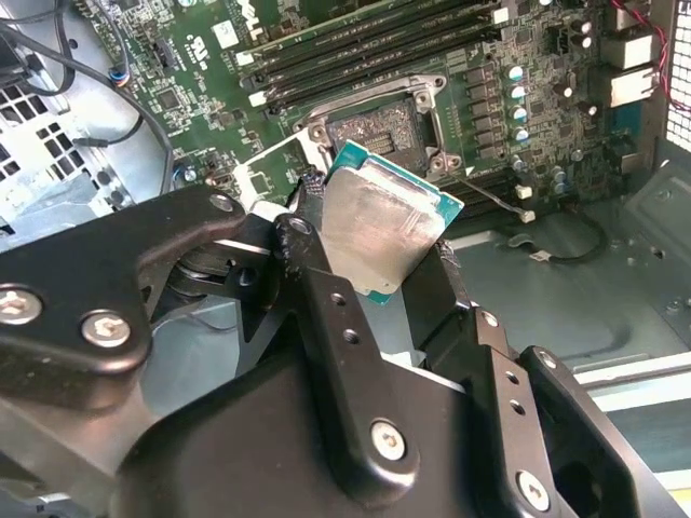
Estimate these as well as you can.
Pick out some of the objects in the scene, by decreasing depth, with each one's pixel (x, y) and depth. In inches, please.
black cable: [90, 141], 11.7 in
black cable: [537, 253], 11.7 in
green computer motherboard: [496, 95], 10.7 in
black cable: [69, 73], 10.1 in
black cable: [113, 27], 9.9 in
red wire: [664, 78], 9.2 in

